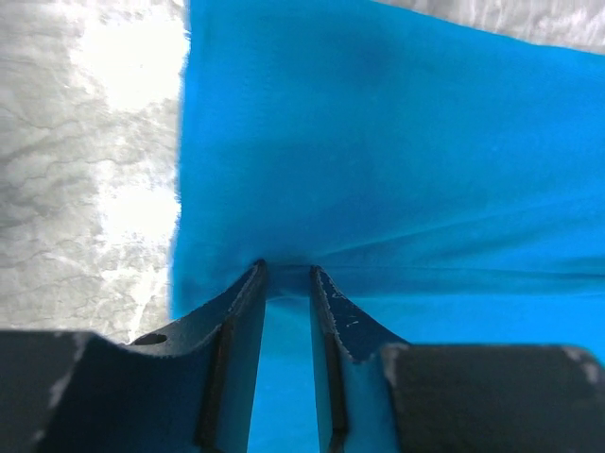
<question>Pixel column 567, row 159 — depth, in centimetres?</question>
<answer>It's about 14.2 centimetres away.</answer>
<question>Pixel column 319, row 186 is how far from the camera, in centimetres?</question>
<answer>About 14.0 centimetres from the camera.</answer>
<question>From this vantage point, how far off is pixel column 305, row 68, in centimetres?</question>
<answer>12.2 centimetres from the camera.</answer>
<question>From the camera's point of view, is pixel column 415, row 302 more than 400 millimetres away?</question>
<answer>No.</answer>
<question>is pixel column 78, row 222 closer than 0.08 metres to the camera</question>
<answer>No.</answer>
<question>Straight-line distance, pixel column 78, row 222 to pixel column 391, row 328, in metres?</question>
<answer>Best guess: 0.141 metres.</answer>
